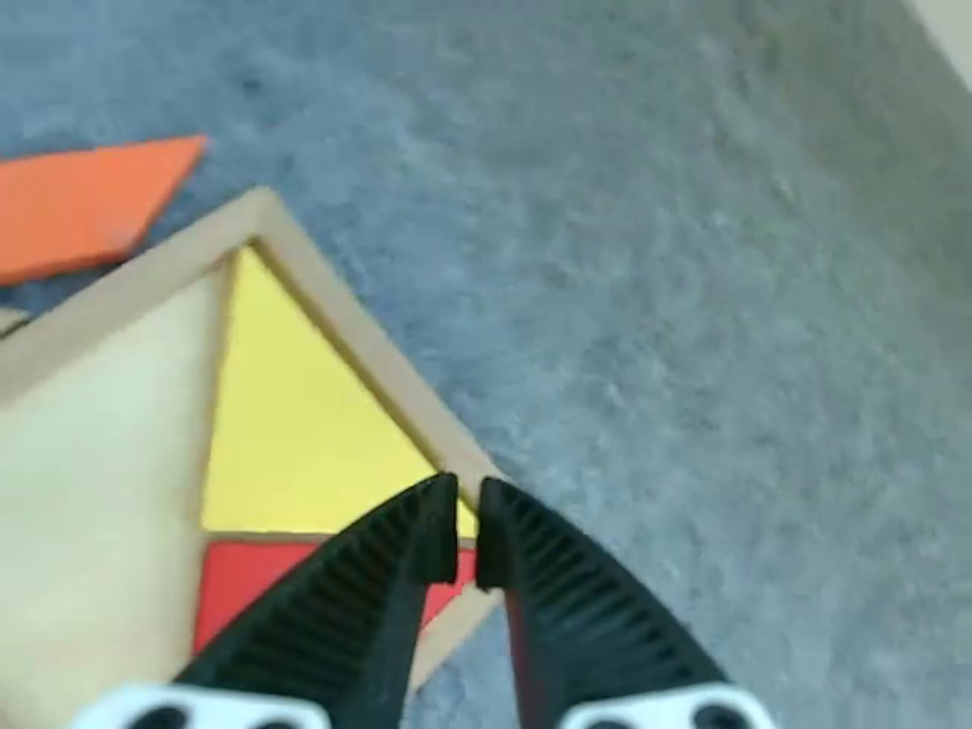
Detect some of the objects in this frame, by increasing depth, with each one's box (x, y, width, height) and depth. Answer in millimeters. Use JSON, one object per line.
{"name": "red puzzle block", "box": [193, 541, 281, 111], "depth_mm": 155}
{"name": "orange parallelogram block", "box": [0, 137, 205, 149], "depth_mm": 156}
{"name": "wooden puzzle tray", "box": [0, 188, 498, 541], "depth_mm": 159}
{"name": "yellow triangle block", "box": [202, 249, 232, 286], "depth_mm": 163}

